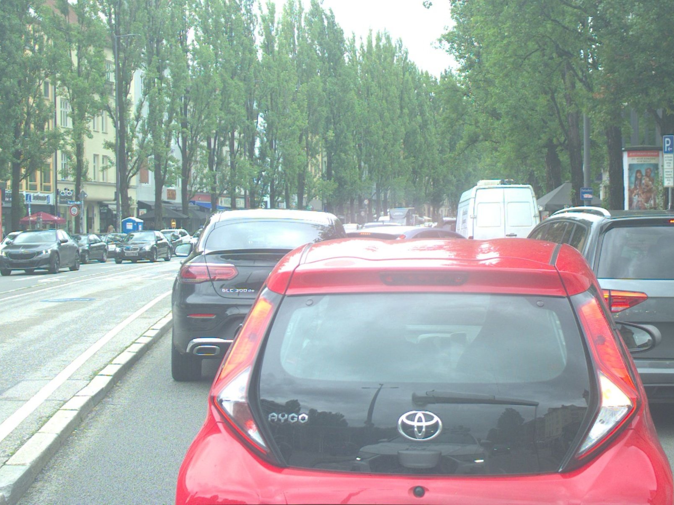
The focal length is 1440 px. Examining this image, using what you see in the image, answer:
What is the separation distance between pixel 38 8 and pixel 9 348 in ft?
217

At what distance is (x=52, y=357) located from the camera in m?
14.7

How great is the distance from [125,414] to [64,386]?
117cm

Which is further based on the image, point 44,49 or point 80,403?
point 44,49

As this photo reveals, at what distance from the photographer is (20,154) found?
74170mm

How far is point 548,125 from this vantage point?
5286 cm

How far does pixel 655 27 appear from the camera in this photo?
27.6 metres

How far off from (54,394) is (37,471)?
3.52 m

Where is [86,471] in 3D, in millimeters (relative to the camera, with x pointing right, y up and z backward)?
(-1531, -1330, -8789)

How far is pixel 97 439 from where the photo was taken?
9892mm

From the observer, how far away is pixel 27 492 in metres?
7.74

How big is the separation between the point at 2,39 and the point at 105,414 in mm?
66082

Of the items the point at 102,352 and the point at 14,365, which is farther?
the point at 102,352

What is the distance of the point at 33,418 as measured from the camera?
1021 centimetres

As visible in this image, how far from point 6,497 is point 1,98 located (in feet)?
229

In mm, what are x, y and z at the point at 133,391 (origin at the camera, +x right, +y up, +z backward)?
(-1794, -1214, -12706)

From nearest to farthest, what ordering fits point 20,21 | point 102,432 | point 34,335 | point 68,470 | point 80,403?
point 68,470 → point 102,432 → point 80,403 → point 34,335 → point 20,21

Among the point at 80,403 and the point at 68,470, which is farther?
the point at 80,403

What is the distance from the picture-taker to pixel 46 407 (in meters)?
10.8

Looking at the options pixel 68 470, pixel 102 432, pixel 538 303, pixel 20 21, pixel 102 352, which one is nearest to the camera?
pixel 538 303

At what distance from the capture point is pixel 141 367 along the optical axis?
47.0 feet

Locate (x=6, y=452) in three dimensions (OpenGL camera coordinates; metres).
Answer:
(-2.04, -1.23, -8.88)

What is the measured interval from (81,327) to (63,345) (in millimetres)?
2779
